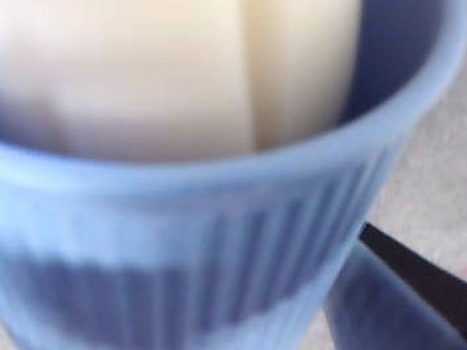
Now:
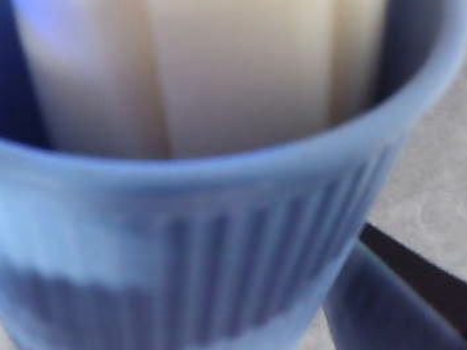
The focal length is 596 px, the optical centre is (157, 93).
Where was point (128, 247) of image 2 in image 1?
moved
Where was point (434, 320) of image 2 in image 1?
on the gripper
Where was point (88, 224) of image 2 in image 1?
moved
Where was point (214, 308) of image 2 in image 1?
on the gripper
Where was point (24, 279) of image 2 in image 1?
moved
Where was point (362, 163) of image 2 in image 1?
on the gripper
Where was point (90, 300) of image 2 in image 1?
on the gripper
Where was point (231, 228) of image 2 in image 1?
on the gripper
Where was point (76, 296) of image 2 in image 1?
on the gripper
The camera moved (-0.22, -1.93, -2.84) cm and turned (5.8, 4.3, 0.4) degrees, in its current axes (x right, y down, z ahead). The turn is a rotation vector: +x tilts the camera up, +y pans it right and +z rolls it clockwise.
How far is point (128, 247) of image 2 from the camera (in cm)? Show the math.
Same point in image 1: it moved, so can't triangulate
Estimated depth ≈ 6.3 cm
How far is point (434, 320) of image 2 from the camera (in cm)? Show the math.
Same point in image 1: it moves with the camera, so can't triangulate
Estimated depth ≈ 7.0 cm
